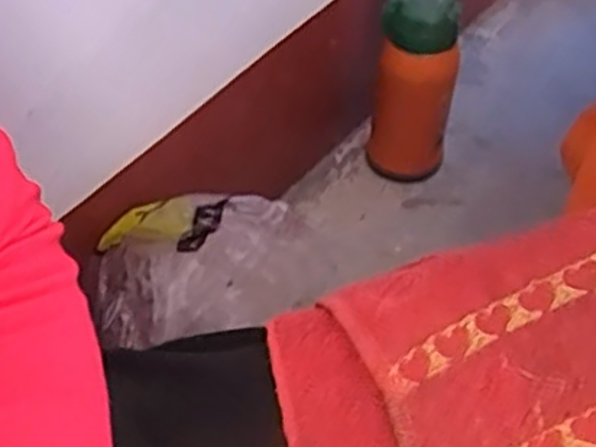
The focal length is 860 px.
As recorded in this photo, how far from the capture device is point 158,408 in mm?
373

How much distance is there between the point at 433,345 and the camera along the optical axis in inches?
12.68

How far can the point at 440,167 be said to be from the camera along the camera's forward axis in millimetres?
958

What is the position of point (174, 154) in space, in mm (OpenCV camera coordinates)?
(-102, -56, 706)

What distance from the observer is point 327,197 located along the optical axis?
0.938 metres

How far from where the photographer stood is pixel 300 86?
0.850 metres

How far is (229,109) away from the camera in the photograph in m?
0.745

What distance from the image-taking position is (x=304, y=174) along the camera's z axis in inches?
37.69

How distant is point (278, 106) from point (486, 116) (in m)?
0.300

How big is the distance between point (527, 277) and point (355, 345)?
0.070 meters

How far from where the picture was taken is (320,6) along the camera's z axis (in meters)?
0.793

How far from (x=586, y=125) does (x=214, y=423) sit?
0.454 metres

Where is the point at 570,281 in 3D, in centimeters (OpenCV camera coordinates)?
(9.6, 2.1, 31.2)

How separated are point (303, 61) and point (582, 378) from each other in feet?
1.873

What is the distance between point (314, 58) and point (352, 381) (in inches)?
21.90

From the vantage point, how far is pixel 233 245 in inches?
26.03

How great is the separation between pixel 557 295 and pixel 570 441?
51 millimetres

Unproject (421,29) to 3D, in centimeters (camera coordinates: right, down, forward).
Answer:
(11.2, -17.6, 82.8)
